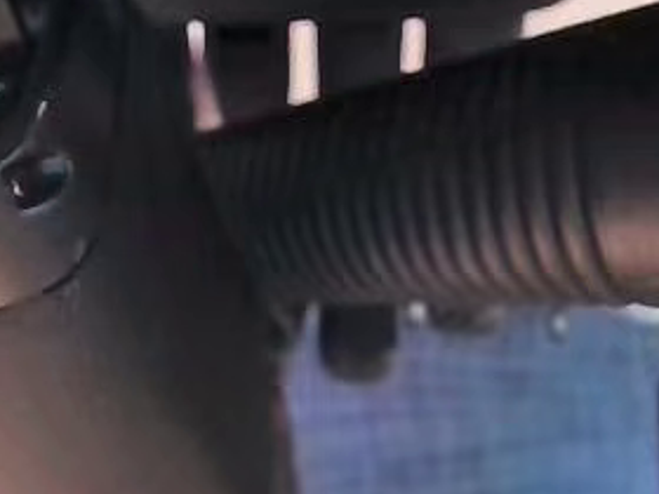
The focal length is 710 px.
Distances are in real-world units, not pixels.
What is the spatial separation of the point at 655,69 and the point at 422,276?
0.03m

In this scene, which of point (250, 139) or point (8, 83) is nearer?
point (8, 83)

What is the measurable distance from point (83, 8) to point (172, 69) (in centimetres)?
1.0

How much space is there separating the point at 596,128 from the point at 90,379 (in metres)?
0.05

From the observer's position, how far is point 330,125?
8.1 centimetres

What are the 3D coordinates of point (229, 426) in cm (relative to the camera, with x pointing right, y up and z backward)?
(-1.1, -1.9, -7.4)

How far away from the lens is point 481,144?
0.235 ft

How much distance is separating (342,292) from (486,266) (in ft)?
0.06

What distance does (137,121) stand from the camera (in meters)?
0.06

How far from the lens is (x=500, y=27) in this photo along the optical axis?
0.10 meters

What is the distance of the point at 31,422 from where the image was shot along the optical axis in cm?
6.4

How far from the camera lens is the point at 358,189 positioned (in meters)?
0.08

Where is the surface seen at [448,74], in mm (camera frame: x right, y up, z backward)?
(13, 19, -79)

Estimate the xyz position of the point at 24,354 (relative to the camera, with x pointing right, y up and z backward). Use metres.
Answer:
(-0.027, -0.009, -0.060)

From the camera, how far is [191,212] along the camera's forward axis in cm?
6.9

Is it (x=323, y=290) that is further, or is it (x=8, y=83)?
(x=323, y=290)

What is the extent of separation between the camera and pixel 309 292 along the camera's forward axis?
0.08 metres

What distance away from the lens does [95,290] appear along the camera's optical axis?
0.195 ft
